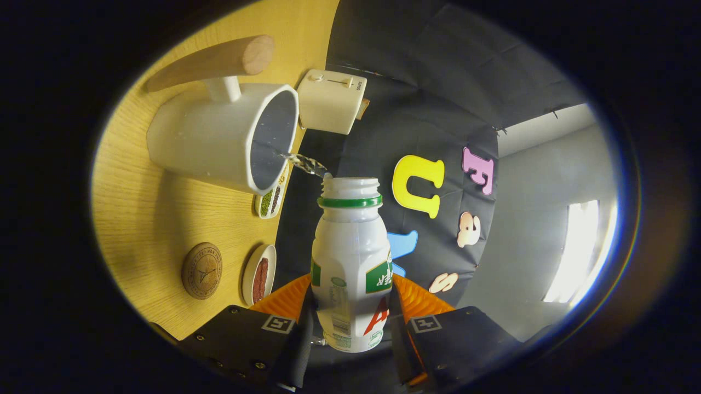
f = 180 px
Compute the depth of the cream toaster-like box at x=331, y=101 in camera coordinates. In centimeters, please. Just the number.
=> 47.2
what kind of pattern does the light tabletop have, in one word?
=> woodgrain
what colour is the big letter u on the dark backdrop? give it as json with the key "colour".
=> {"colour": "yellow"}
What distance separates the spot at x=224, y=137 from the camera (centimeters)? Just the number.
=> 6.7
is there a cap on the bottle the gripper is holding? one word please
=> no
